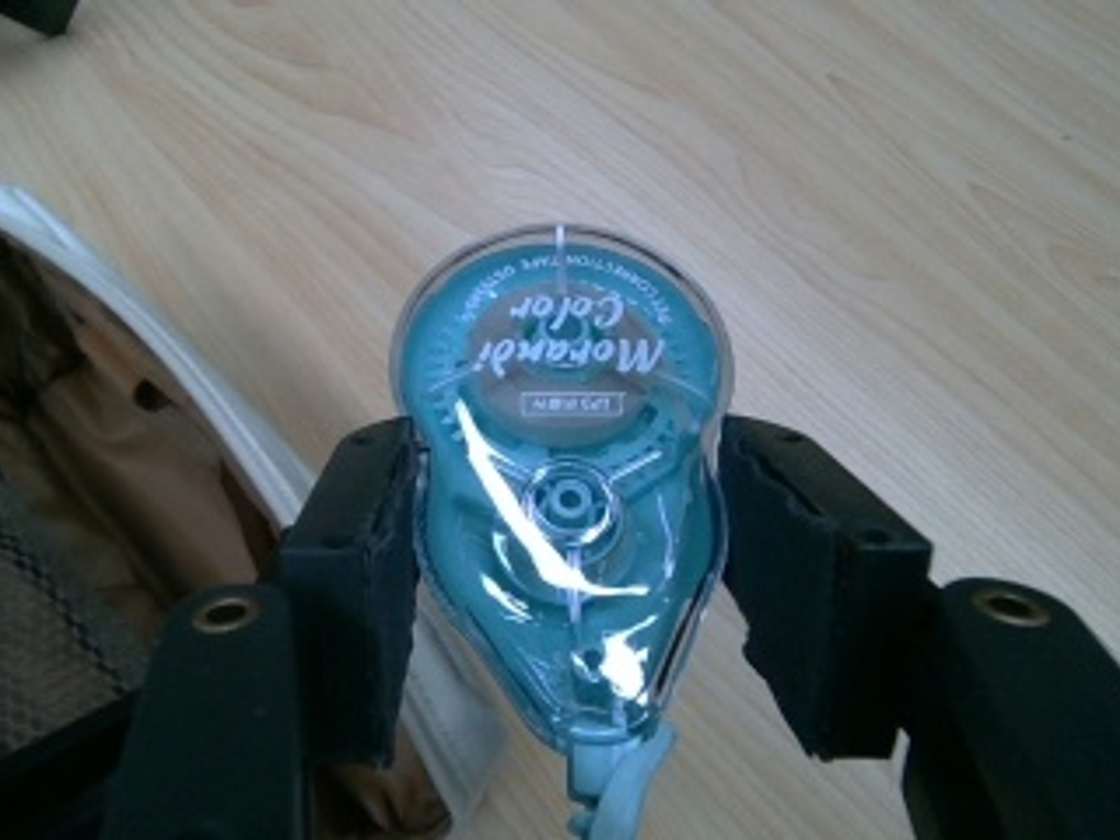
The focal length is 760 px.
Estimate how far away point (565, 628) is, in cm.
8.4
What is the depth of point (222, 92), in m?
0.339
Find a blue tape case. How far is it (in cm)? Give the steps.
Location: (558, 474)
Opposite edges: (561, 229), (561, 750)
Apparent size = 750 - 229 = 521 px
True size ≈ 6.0 cm
Distance from the camera = focal length · true size / apparent size = 760 · 6.0 / 521 = 8.8 cm
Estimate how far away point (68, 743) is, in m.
0.062
